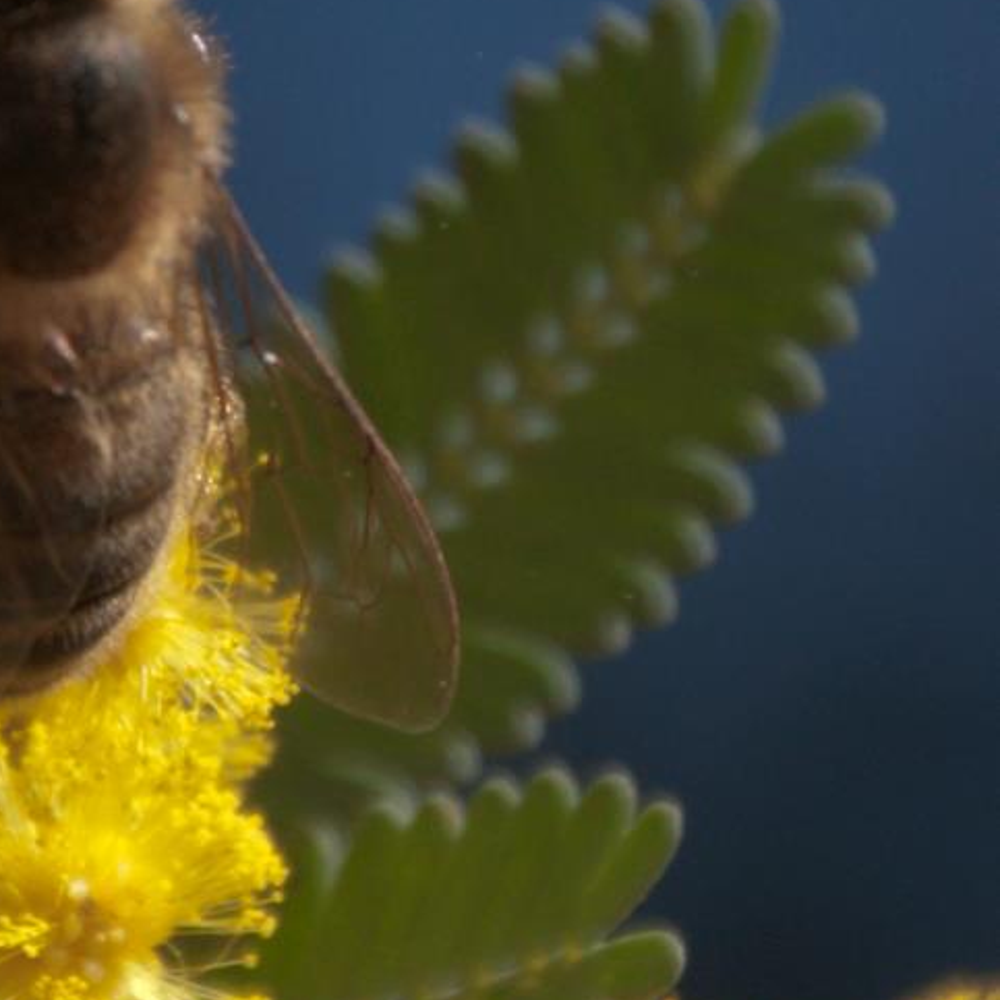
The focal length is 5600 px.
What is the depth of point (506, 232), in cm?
9.8
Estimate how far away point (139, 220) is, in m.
0.091
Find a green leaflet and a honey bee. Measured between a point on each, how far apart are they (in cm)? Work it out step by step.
Green leaflet: pixel (591, 359), depth ≈ 9.7 cm
Honey bee: pixel (67, 303), depth ≈ 9.0 cm
Gap in the image plane ≈ 1.0 cm
Depth gap = 9.7 − 9.0 = 0.7 cm
Distance = √(gap in the image plane² + depth gap²) = √(1.0² + 0.7²) = 1.2 cm
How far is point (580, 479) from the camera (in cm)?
9.6
